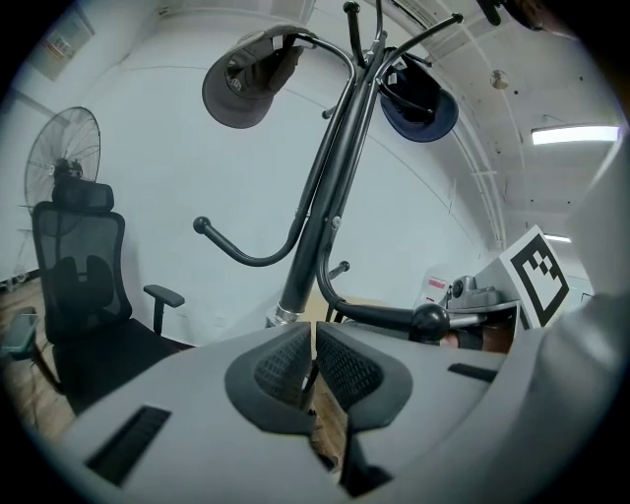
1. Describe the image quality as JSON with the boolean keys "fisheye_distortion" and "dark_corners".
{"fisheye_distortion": true, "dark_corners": true}
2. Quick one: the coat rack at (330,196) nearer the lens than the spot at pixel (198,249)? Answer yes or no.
Yes.
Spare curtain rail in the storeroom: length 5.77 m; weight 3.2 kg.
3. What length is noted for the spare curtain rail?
5.77 m
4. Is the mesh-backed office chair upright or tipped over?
Upright
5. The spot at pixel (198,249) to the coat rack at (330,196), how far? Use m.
It's about 1.007 m.
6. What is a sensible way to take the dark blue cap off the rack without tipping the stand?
Lift it gently off its hook
